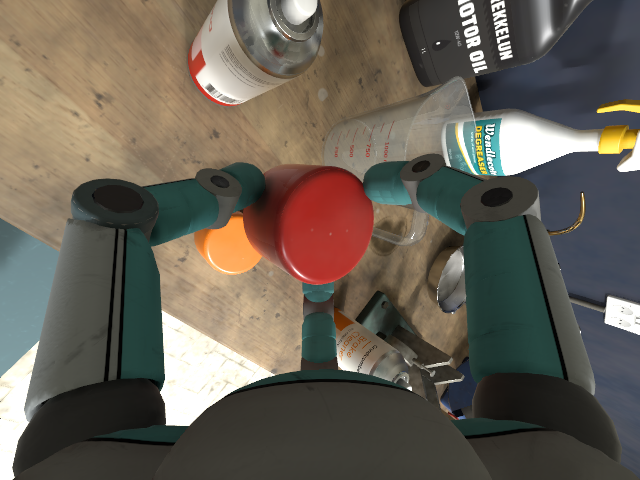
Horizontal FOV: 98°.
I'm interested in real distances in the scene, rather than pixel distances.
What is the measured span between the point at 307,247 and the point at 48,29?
0.262 m

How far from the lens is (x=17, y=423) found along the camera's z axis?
953mm

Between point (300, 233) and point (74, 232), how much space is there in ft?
0.269

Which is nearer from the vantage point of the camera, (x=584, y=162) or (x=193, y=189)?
(x=193, y=189)

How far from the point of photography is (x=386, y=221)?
18.31 inches

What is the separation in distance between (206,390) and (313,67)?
1470mm

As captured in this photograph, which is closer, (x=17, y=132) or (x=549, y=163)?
(x=17, y=132)

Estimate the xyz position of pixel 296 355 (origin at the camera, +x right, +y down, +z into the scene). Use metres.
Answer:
(-0.036, 0.176, 0.422)

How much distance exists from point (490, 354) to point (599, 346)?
1251 mm

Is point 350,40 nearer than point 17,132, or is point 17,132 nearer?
point 17,132

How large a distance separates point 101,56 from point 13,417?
1.355 metres

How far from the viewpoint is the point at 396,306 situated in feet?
1.772

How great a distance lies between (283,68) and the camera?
0.581 ft

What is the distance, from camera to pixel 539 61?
0.435 meters

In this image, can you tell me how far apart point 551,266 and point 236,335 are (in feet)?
1.151

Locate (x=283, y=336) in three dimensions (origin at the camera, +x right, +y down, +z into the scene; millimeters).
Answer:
(-53, 139, 400)

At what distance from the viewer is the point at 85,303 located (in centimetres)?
6.1

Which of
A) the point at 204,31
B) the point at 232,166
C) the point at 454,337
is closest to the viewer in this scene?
the point at 232,166

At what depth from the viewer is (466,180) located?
0.102m

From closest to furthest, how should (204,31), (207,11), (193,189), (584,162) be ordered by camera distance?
(193,189) → (204,31) → (207,11) → (584,162)

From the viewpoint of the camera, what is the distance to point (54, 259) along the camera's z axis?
0.679 meters

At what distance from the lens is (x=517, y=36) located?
30.5cm

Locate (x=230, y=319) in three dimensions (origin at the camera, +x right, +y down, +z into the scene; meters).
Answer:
(-0.112, 0.099, 0.346)
